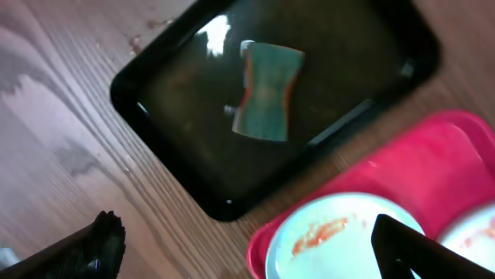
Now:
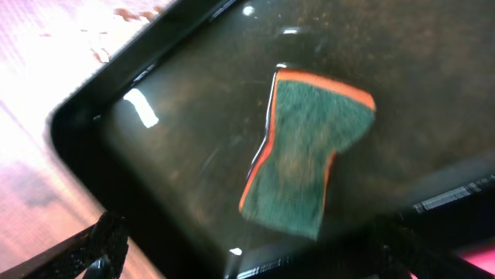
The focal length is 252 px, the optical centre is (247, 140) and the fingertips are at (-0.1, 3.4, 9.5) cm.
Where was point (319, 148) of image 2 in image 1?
[277, 81]
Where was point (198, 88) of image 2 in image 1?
[201, 65]
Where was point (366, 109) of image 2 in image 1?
[299, 56]
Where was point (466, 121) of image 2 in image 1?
[356, 64]
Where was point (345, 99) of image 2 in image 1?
[287, 50]
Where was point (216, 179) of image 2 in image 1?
[217, 124]
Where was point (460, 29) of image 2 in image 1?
[339, 11]
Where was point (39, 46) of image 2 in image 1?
[93, 48]
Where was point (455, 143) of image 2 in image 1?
[353, 78]
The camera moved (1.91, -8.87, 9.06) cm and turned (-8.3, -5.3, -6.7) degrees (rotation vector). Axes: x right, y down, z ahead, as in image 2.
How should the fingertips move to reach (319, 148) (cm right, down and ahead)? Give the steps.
Match in image 1: (277, 81)
Lens distortion: small
With the camera's turn undone = (277, 81) rotated by (8.3, 5.3, 6.7) degrees = (312, 45)
Parallax in y = 45 - 148 = -103 px
Pixels from centre = 45 - 140 = -95 px
Depth = (focal length * move down - pixels from centre * move ahead) / parallax = (252 * (-8.87) - (-95) * 9.06) / (-103) = (-2235.24 - (-860.7)) / (-103) = -1374.54 / (-103) = 13.3 cm
Right of the camera = (x - centre x) * depth / focal length = (319 - 247) * 13.3 / 252 = 3.8 cm
Down from the camera = (y - centre y) * depth / focal length = (148 - 140) * 13.3 / 252 = 0.4 cm
Offset = (right, down, depth) - fingertips = (3.8, 0.4, 13.3) - (-0.1, 3.4, 9.5) = (3.9, -3.0, 3.8) cm
If I closed now, would that point be between the fingertips? no
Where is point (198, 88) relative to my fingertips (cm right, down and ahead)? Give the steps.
Match in image 1: (201, 65)
Lens distortion: small
With the camera's turn undone = (201, 65) rotated by (8.3, 5.3, 6.7) degrees = (234, 21)
Parallax in y = 21 - 88 = -67 px
Pixels from centre = 21 - 140 = -119 px
Depth = (focal length * move down - pixels from centre * move ahead) / parallax = (252 * (-8.87) - (-119) * 9.06) / (-67) = (-2235.24 - (-1078.14)) / (-67) = -1157.1 / (-67) = 17.3 cm
Right of the camera = (x - centre x) * depth / focal length = (198 - 247) * 17.3 / 252 = -3.4 cm
Down from the camera = (y - centre y) * depth / focal length = (88 - 140) * 17.3 / 252 = -3.6 cm
Offset = (right, down, depth) - fingertips = (-3.4, -3.6, 17.3) - (-0.1, 3.4, 9.5) = (-3.3, -7.0, 7.8) cm
If I closed now, would that point be between the fingertips? no
